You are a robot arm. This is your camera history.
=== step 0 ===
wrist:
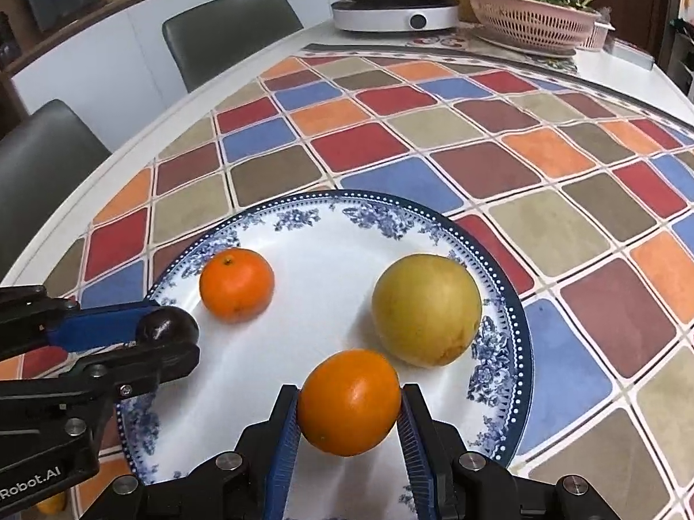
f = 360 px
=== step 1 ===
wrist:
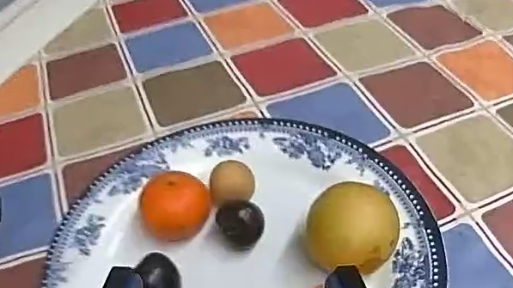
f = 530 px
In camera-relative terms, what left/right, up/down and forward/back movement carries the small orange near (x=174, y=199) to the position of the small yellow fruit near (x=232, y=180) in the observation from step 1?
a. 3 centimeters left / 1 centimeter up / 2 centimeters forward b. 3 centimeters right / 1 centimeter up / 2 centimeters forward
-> b
